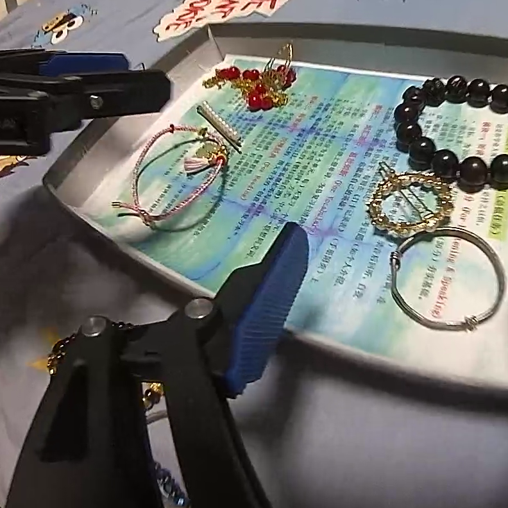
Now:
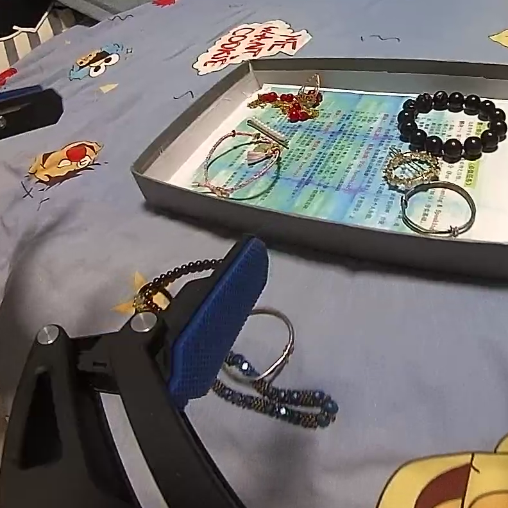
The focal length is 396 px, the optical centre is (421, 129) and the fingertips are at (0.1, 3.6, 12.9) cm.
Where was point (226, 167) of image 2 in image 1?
[160, 177]
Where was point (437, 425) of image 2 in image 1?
out of view
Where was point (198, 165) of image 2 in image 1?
[128, 172]
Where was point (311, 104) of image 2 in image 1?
[280, 85]
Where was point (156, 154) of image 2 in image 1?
[80, 155]
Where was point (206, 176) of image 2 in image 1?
[134, 190]
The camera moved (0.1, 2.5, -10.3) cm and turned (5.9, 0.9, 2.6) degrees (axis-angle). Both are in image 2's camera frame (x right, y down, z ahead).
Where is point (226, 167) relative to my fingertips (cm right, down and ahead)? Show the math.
In image 1: (160, 177)
Lens distortion: too large to triangulate
Estimated depth ~ 29.7 cm
Right of the camera ~ -16.1 cm
Down from the camera ~ 3.2 cm
Offset = (right, down, depth) - fingertips = (-16.1, 3.2, 29.7) - (0.1, 3.6, 12.9) = (-16.2, -0.4, 16.8) cm
Between the fingers? no
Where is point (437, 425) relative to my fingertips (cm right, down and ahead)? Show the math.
In image 1: out of view, so can't triangulate
Estimated depth ~ 14.3 cm
Right of the camera ~ 0.7 cm
Down from the camera ~ 13.5 cm
Offset = (right, down, depth) - fingertips = (0.7, 13.5, 14.3) - (0.1, 3.6, 12.9) = (0.6, 9.9, 1.4) cm
Between the fingers? no
